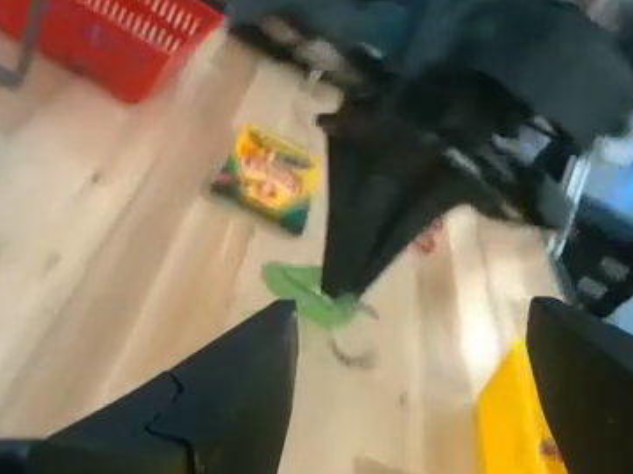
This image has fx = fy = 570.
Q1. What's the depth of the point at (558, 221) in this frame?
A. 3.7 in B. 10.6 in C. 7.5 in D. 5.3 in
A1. B

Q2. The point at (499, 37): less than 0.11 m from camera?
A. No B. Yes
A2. A

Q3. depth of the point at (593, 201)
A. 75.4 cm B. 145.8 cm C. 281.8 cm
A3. A

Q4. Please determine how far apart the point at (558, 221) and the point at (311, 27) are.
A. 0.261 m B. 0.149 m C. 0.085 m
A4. B

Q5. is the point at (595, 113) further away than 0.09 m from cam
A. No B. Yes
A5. B

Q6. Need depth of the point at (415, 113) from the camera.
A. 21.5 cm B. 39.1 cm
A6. A

